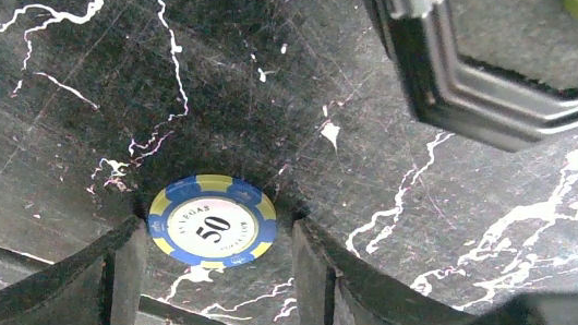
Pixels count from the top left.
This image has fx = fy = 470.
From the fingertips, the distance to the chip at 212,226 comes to 0.3 cm.
